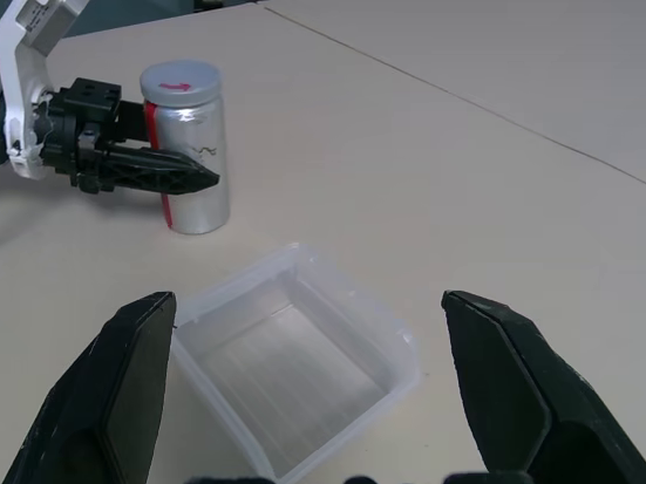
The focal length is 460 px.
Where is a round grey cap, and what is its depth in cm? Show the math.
Position in the image: (175, 82)
Edges: (141, 83), (219, 83)
Apparent size = 219 − 141 = 78 px
Actual size ≈ 5.2 cm
Distance = focal length × actual size ÷ apparent size = 460 × 5.2 ÷ 78 = 30.7 cm
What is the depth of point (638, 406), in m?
0.261
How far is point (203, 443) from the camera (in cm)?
24.9
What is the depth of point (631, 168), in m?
0.430
